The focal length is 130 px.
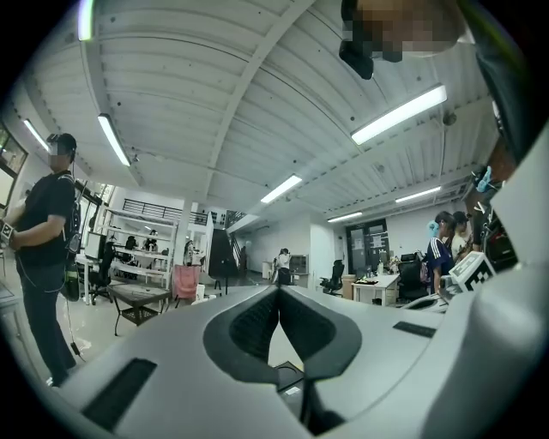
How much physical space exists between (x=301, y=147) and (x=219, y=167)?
165.6 centimetres

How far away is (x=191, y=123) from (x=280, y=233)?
172.72 inches

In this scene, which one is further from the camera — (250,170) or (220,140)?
(250,170)

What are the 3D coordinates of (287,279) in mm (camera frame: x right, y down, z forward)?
(331, 1899, 4050)

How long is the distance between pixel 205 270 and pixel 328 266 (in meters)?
4.67

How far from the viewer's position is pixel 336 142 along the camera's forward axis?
1.74m

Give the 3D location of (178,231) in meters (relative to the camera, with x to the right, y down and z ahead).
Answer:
(-2.579, 0.256, 2.921)

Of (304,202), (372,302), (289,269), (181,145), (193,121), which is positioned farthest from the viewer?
(289,269)

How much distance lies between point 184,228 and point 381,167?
4818mm

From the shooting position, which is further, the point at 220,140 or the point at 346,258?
the point at 346,258

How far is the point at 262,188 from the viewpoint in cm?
297.1

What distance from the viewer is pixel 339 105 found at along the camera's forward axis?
1.17 m

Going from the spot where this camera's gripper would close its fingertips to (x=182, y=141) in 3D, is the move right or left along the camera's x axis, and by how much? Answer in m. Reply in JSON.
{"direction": "left", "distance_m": 1.598}

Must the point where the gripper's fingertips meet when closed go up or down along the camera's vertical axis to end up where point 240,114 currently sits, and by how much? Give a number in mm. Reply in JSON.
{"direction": "up", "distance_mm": 1429}

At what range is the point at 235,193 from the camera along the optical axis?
3497 millimetres

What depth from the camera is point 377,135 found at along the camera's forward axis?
147.3cm

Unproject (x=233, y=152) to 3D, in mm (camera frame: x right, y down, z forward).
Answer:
(-754, -1191, 2021)

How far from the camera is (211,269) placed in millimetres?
4677

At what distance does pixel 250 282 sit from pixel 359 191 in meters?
4.45

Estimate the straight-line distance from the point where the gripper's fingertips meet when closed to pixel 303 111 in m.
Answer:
1.89

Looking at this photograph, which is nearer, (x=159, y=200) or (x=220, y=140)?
(x=220, y=140)

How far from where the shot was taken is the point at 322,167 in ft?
7.73

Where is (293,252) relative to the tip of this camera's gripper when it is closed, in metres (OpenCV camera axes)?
(0.563, 1.055, 4.401)

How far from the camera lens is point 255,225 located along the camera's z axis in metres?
5.63

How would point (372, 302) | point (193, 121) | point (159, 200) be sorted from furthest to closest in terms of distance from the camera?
point (159, 200), point (372, 302), point (193, 121)

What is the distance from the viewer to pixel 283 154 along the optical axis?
6.865 feet

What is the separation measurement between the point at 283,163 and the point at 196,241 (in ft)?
25.43
